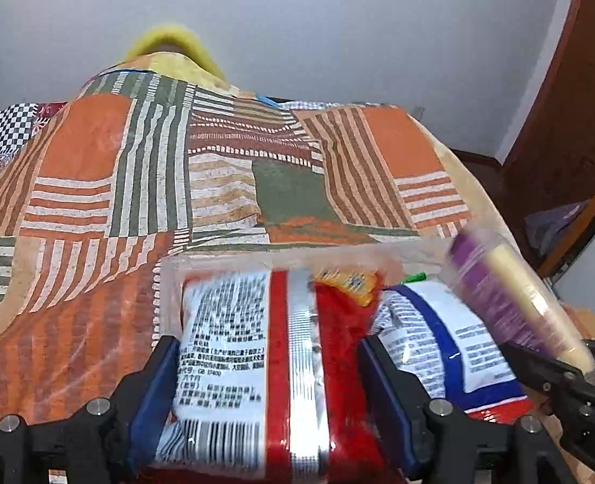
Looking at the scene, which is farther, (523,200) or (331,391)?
(523,200)

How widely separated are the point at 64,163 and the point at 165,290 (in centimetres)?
35.2

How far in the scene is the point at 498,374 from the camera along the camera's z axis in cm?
11.5

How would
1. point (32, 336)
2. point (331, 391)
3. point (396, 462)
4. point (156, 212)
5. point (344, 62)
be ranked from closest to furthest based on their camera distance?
point (396, 462) < point (331, 391) < point (32, 336) < point (156, 212) < point (344, 62)

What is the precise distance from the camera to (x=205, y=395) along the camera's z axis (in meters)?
0.086

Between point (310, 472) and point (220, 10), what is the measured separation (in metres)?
1.397

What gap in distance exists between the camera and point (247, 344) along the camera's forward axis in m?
0.106

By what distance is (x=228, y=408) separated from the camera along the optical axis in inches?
3.24

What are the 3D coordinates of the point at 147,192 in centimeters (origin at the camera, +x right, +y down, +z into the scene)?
(-18.3, -6.3, 37.3)

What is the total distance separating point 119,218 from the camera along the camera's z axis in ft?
1.163

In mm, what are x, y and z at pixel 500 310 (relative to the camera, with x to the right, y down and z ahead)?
(105, 33, 143)

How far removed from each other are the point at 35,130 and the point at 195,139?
1.676ft

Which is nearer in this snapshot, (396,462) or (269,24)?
(396,462)

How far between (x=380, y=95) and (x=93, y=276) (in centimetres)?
157.1

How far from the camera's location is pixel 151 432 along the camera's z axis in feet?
0.229

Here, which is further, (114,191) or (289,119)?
(289,119)

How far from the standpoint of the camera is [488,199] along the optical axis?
1.597ft

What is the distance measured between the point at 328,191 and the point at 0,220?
1.468 feet

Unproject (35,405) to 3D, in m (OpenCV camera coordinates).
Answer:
(-0.165, 0.103, 0.140)

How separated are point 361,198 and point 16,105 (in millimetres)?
826

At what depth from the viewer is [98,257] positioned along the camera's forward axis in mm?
317

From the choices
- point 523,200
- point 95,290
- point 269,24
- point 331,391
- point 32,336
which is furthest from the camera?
point 523,200

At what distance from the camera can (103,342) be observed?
0.608ft
